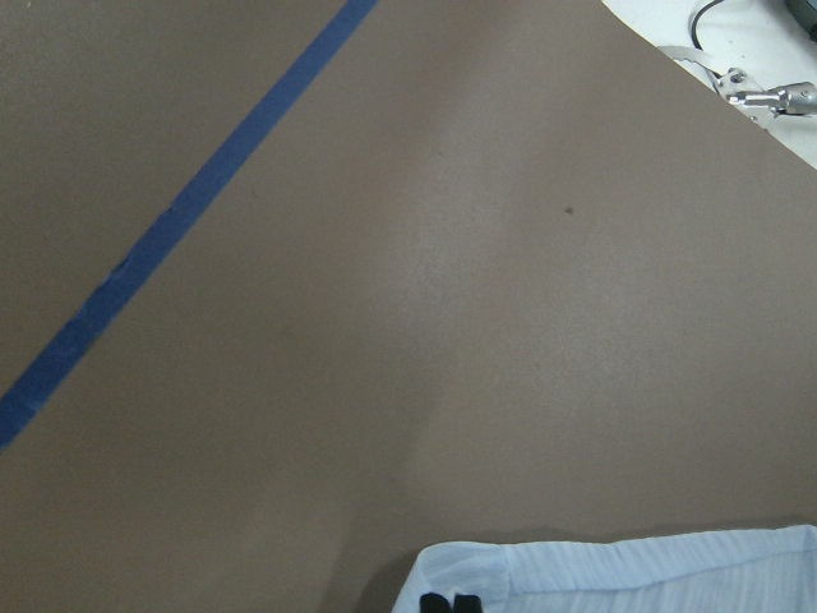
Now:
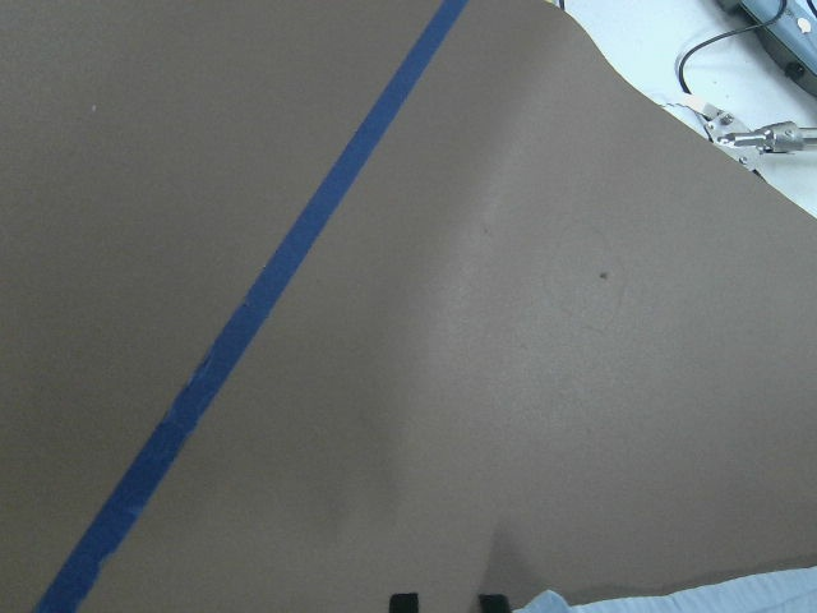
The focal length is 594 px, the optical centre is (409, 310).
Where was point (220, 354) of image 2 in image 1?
[139, 256]
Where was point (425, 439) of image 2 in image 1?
[355, 359]
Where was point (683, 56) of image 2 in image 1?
[697, 12]
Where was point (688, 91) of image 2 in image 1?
[700, 47]
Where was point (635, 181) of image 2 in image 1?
[613, 117]
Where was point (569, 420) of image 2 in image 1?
[517, 353]
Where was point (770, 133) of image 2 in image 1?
[784, 93]
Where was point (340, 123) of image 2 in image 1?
[291, 36]
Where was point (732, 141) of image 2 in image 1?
[742, 99]
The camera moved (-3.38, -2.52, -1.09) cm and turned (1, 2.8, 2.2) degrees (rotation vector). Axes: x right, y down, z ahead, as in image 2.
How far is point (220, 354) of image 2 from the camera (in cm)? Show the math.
In image 1: (139, 256)
Lens distortion: small
Corrected for the turn = (139, 256) rotated by (-1, -2.8, -2.2) degrees = (102, 276)
Shift in x = 102 - 220 = -118 px
Pixels from centre = 102 - 409 = -307 px
Depth = (focal length * move right - pixels from centre * move ahead) / shift = (594 * (-3.38) - (-307) * (-1.09)) / (-118) = (-2007.72 - 334.63) / (-118) = -2342.35 / (-118) = 19.9 cm
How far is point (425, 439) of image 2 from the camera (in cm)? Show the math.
In image 1: (355, 359)
Lens distortion: small
Corrected for the turn = (355, 359) rotated by (-1, -2.8, -2.2) degrees = (328, 372)
Shift in x = 328 - 425 = -97 px
Pixels from centre = 328 - 409 = -81 px
Depth = (focal length * move right - pixels from centre * move ahead) / shift = (594 * (-3.38) - (-81) * (-1.09)) / (-97) = (-2007.72 - 88.29) / (-97) = -2096.01 / (-97) = 21.6 cm
